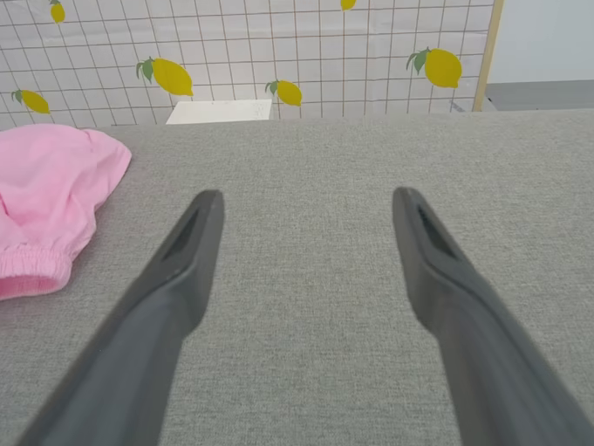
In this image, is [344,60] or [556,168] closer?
[556,168]

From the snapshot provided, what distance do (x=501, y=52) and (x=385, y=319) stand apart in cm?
98.2

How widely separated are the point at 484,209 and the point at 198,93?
762 mm

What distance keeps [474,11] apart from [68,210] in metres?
0.809

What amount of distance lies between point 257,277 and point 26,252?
13.9cm

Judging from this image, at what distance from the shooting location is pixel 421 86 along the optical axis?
890 mm

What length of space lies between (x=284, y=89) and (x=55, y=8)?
494 millimetres

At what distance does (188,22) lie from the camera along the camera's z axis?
80.7cm

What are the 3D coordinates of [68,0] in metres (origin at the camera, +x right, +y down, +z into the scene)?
(-0.456, -0.442, 0.781)

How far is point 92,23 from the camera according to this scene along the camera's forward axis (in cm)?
81.2

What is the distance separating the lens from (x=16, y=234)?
269 mm

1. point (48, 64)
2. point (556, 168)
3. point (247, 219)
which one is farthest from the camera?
point (48, 64)

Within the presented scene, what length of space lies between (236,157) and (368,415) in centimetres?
23.9

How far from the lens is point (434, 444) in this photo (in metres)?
0.201

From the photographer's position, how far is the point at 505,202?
30.9cm

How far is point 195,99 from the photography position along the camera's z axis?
931mm

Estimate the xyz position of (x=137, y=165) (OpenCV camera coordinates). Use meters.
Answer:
(-0.145, -0.053, 0.378)

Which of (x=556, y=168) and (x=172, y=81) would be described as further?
(x=172, y=81)

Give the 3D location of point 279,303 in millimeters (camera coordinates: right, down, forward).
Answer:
(-10, 46, 256)

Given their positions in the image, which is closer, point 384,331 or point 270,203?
point 384,331

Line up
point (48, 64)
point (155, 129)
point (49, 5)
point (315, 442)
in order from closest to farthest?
1. point (315, 442)
2. point (155, 129)
3. point (49, 5)
4. point (48, 64)

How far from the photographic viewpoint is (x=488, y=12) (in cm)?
78.1

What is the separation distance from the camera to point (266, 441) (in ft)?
0.675
